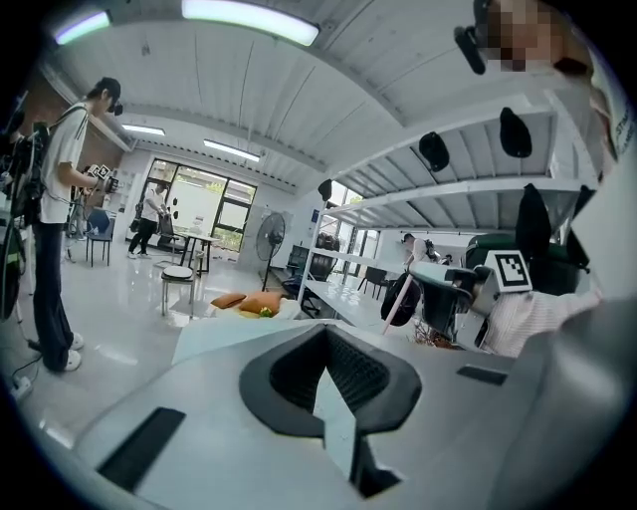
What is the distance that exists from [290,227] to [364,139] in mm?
3167

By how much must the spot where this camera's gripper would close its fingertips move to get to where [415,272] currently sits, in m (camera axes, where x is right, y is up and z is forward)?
(0.154, 0.021, 0.120)

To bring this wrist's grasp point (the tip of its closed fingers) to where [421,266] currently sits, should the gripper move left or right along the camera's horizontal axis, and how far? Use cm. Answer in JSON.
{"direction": "right", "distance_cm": 16.3}

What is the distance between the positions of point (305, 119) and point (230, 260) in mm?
3865

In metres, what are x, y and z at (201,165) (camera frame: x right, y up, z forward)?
(-3.552, 2.630, 3.423)

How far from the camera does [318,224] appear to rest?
1638 mm

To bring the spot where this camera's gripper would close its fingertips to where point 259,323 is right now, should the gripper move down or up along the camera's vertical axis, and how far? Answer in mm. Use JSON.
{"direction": "down", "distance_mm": 230}

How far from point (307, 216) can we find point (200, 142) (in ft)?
12.22

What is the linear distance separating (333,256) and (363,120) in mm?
1976

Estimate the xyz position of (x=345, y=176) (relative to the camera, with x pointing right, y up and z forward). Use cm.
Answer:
(27.6, 83.0, 150.8)

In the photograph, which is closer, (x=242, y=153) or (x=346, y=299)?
(x=346, y=299)

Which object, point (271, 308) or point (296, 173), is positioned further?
point (296, 173)

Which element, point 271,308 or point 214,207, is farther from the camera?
point 214,207

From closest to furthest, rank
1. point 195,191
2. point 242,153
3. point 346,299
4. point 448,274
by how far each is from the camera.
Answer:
point 448,274 < point 346,299 < point 242,153 < point 195,191

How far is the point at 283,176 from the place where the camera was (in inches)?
162.68

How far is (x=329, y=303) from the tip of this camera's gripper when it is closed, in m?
1.09

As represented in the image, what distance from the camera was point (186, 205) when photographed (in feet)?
11.29

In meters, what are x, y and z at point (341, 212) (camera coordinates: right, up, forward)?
(0.208, 0.395, 1.412)

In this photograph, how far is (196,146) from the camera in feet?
9.02

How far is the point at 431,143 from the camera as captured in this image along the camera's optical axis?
0.57 m

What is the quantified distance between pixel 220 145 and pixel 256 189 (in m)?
1.98

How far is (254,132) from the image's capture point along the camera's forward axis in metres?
2.27

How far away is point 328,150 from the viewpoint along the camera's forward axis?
2.55 metres

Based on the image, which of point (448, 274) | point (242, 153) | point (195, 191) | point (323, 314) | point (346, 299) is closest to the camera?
point (448, 274)

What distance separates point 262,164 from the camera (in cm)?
359.4

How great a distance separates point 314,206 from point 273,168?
1.85 meters

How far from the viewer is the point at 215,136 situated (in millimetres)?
2379
